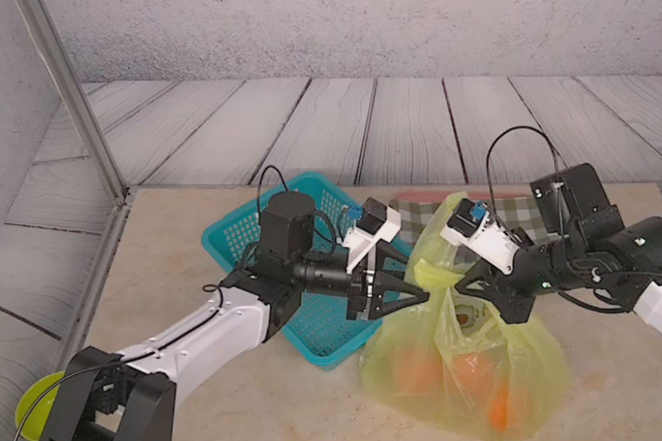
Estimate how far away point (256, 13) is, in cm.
98.1
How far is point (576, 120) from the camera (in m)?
1.157
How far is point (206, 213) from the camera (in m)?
1.199
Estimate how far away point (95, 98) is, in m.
1.104
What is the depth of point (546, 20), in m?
0.998
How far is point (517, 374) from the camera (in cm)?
78.5
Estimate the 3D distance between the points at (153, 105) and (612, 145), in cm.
90.6
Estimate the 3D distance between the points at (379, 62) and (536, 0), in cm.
28.1
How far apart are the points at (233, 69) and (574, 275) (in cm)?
72.6
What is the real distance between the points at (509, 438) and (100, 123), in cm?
92.8
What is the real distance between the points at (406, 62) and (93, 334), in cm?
72.8
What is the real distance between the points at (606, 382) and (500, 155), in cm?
49.1
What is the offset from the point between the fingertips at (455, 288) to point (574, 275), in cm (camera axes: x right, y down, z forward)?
10.2, -2.8, -14.1
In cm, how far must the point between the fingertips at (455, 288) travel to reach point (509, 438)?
26.7
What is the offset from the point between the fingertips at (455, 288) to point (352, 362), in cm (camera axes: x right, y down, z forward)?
-13.6, 14.0, 20.9
